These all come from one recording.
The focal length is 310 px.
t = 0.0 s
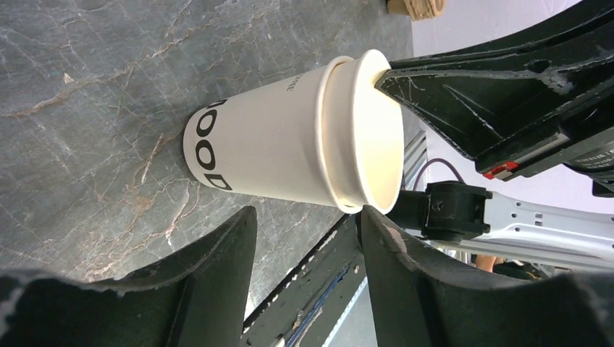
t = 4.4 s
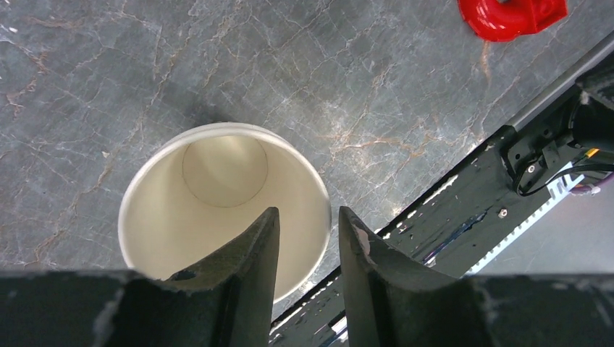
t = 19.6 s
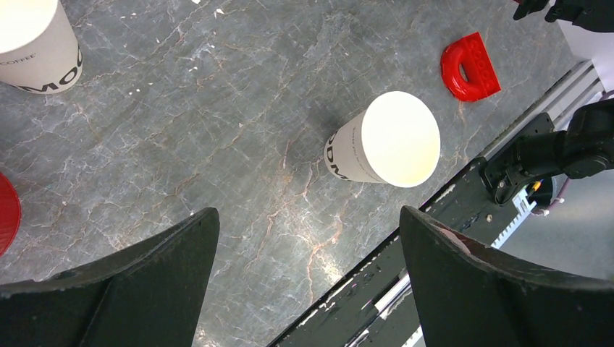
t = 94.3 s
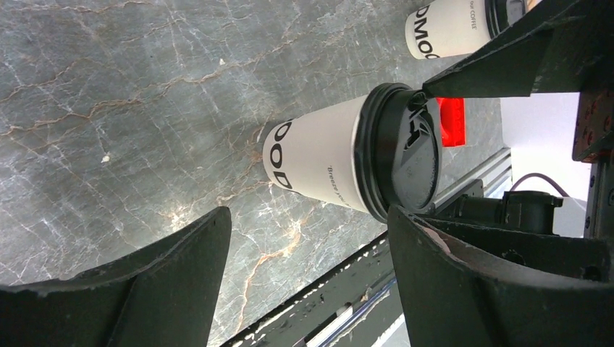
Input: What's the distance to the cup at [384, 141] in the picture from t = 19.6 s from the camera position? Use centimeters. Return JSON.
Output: {"result_cm": 27.9}
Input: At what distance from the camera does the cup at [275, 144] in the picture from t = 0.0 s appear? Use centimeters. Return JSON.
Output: {"result_cm": 15.4}
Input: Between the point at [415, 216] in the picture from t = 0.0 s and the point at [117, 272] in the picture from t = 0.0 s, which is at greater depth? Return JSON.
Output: {"result": "point at [415, 216] in the picture from t = 0.0 s"}
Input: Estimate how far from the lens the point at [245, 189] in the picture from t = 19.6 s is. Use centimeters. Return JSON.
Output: {"result_cm": 33.6}
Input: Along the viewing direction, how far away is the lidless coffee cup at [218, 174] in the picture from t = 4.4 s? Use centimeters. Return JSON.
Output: {"result_cm": 21.6}
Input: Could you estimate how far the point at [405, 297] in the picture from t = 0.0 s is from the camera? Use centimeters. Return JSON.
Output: {"result_cm": 7.9}
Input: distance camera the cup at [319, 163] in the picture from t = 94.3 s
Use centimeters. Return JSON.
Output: {"result_cm": 20.2}
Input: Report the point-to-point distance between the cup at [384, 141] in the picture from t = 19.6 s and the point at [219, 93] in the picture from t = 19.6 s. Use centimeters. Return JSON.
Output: {"result_cm": 18.1}
